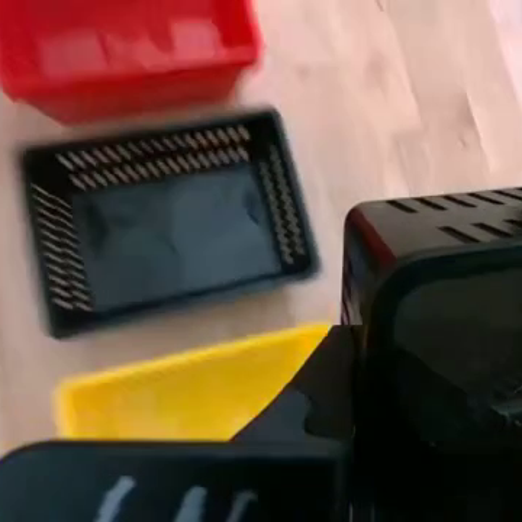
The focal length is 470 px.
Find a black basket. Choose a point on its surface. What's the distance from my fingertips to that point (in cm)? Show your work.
Where the fingertips would meet: pixel (351, 343), depth ≈ 10.9 cm
Black basket: pixel (170, 226), depth ≈ 31.6 cm
Forward = object depth - fingertip depth = 31.6 - 10.9 = 20.7 cm
Right of the fingertips ≈ -10.2 cm
Down from the fingertips ≈ -4.3 cm
Distance = √(forward² + right² + down²) = √(20.7² + (-10.2)² + (-4.3)²) = 23.5 cm
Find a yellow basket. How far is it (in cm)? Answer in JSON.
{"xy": [190, 396], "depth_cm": 29.7}
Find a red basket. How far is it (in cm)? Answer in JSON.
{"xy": [196, 35], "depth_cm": 34.4}
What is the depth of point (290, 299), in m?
0.33
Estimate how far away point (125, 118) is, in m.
0.33
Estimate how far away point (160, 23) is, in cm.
34.2
